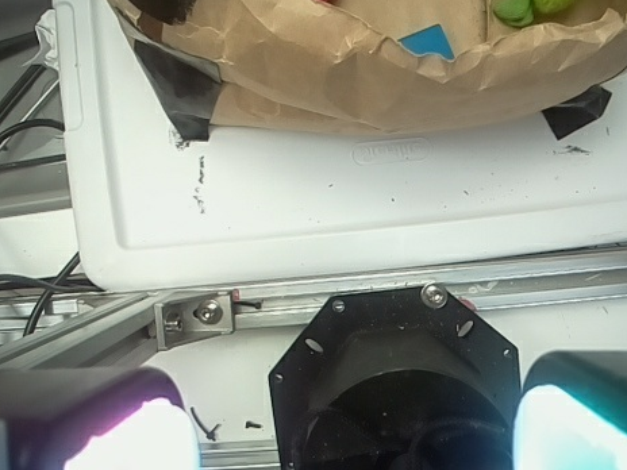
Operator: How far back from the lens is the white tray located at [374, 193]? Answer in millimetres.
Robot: The camera is 274 mm from the white tray located at [374, 193].
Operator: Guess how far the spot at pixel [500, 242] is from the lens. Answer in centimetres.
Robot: 26.4 cm from the camera.
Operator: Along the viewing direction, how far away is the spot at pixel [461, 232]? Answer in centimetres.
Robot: Somewhere near 26.7 cm.
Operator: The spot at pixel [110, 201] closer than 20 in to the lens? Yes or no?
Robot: yes
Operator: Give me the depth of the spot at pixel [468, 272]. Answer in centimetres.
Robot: Around 26.8 cm.
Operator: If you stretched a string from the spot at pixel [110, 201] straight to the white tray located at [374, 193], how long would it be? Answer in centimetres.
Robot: Around 16.6 cm.
